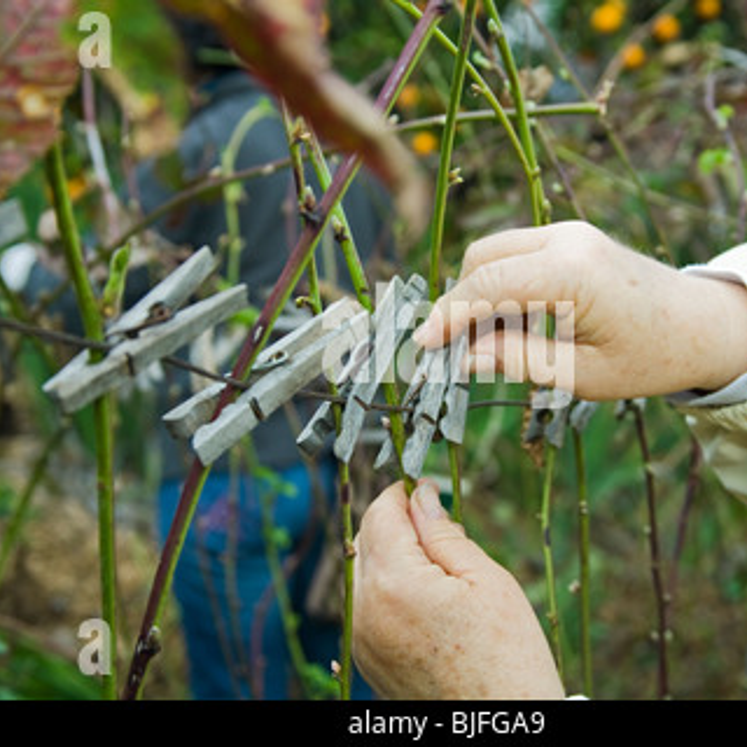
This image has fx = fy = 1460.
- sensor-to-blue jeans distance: 8 feet.
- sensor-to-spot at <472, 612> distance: 4 feet.
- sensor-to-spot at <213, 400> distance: 4 feet.
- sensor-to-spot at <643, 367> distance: 4 feet.
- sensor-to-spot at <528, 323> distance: 4 feet.
